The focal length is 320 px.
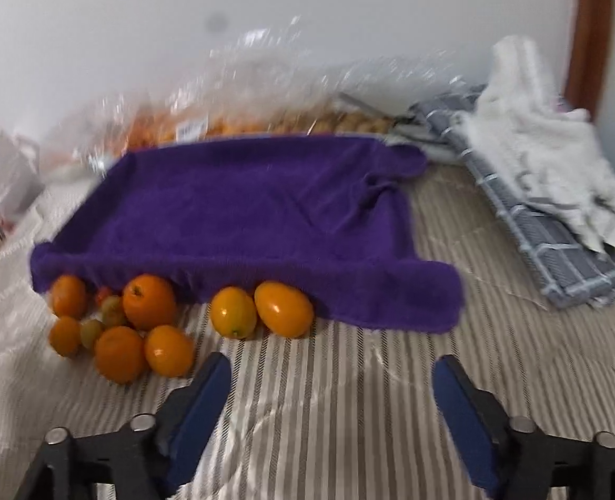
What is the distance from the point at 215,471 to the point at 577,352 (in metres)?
0.264

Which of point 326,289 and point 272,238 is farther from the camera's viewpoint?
point 272,238

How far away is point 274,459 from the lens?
5.95 inches

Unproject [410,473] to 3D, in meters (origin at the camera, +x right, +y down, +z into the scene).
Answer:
(0.053, 0.120, 0.137)

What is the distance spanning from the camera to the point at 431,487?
0.129 meters

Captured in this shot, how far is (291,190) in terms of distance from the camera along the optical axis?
32.7cm

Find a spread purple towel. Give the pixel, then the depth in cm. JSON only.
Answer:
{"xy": [246, 209], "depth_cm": 31.3}

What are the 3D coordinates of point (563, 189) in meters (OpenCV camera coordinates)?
(0.225, -0.059, 0.218)

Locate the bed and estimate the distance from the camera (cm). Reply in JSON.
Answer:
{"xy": [377, 415], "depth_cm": 16.6}

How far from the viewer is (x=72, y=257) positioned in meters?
0.237

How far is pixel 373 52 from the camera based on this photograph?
42.7cm

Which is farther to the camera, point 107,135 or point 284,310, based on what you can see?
point 107,135

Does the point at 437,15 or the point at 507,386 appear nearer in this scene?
the point at 507,386

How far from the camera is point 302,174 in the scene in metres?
0.347

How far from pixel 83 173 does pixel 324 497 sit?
1.745 ft

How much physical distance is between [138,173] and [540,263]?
457mm

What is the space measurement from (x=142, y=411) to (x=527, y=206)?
34.6 cm

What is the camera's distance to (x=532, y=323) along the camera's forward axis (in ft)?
0.643

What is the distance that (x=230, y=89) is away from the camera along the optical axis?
1.403 ft
